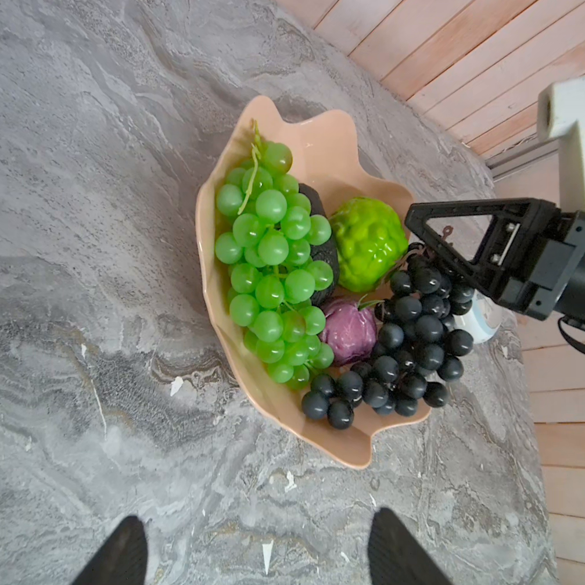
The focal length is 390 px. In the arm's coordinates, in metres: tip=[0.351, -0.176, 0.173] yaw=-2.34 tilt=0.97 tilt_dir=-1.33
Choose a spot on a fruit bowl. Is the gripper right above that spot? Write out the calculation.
Fruit bowl: pixel (319, 137)
Going straight down, the gripper lands at: (85, 478)
Error right in the image ≈ 0.130 m
Error up in the image ≈ 0.231 m
Image right, in the arm's axes = (cos(yaw), sin(yaw)) = (cos(-2.34), sin(-2.34)) = (-0.696, -0.718)
Image up, in the arm's axes = (-sin(yaw), cos(yaw)) = (0.718, -0.696)
Move = error right × image right + error up × image up = 0.130 × (-0.696, -0.718) + 0.231 × (0.718, -0.696) = (0.075, -0.254) m
Target = tip + move = (0.351, -0.176) + (0.075, -0.254) = (0.426, -0.430) m
Distance to move = √(0.075² + (-0.254)²) = 0.265 m
Lined up (within 0.02 m)? 0.265 ≥ 0.02, so no
